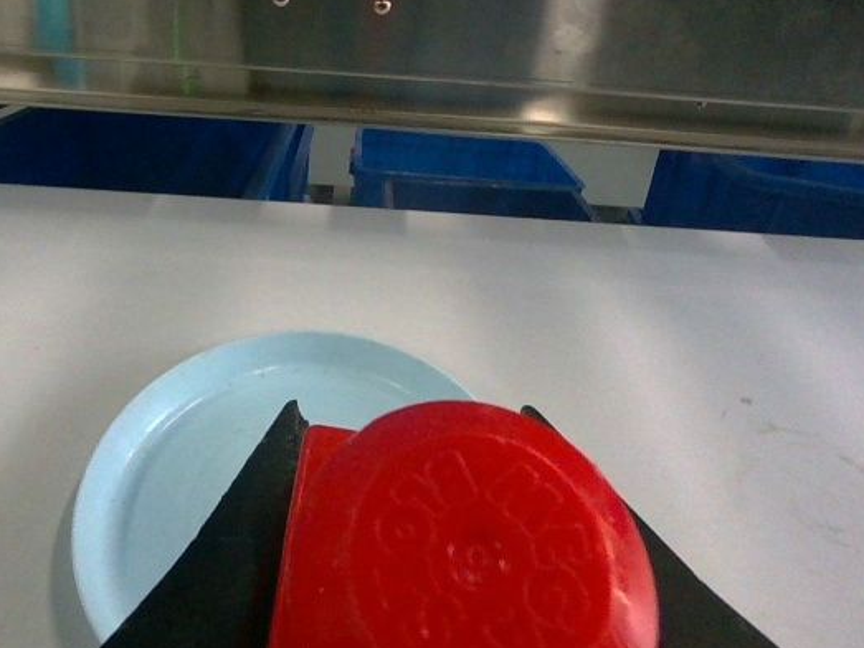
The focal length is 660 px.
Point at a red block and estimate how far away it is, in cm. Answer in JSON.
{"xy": [469, 541], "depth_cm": 6.2}
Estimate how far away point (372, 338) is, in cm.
38.0
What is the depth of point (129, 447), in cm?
29.2
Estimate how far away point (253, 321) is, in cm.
38.5
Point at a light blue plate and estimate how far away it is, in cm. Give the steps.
Location: (190, 476)
Opposite edges: (69, 550), (378, 343)
Apparent span = √((378 − 69)² + (550 − 343)²) = 372 px
Real span ≈ 16.9 cm
Depth = focal length × real span ÷ apparent span = 660 × 16.9 ÷ 372 = 30.0 cm
